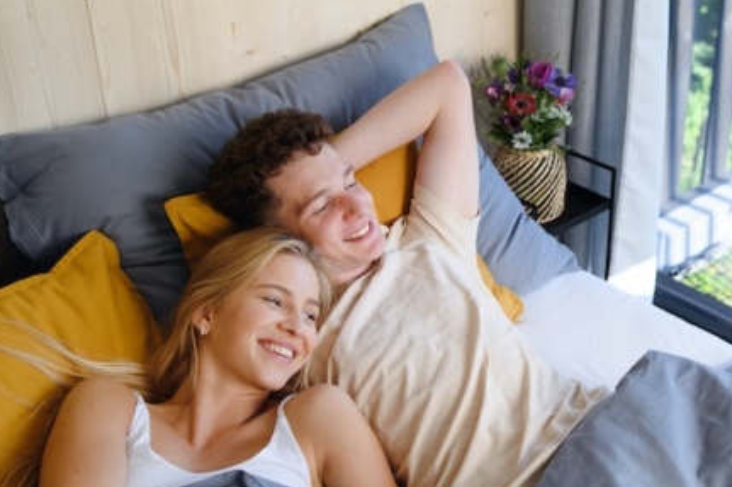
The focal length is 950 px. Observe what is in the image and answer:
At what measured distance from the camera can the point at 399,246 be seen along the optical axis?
1.60 m

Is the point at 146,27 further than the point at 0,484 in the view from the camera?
Yes

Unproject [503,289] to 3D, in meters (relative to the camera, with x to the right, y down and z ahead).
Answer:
(0.26, 0.09, 1.75)

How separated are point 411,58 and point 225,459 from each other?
3.03 ft

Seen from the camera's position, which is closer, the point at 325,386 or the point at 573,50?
the point at 325,386

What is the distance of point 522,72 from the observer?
6.69ft

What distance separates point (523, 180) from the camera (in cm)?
204

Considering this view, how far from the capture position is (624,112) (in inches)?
84.7

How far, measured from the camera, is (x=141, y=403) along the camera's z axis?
130 centimetres

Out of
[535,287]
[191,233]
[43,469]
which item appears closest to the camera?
[43,469]

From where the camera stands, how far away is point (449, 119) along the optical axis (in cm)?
168

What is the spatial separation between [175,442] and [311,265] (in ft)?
0.95

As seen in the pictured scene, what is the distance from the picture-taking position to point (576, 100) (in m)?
2.24

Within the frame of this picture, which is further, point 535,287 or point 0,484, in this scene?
point 535,287

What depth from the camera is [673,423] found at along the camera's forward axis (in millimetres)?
1203

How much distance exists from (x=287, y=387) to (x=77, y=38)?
0.68m

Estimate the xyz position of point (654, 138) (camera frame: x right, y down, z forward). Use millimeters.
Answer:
(678, -249, 2160)

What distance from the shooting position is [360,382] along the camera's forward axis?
4.65 feet

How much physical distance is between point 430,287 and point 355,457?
0.34m

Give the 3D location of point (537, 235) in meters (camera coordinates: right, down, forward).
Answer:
(0.34, -0.02, 1.86)

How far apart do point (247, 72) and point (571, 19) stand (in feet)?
2.56

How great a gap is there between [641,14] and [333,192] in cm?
95

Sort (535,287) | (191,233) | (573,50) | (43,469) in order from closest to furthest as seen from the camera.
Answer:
(43,469), (191,233), (535,287), (573,50)
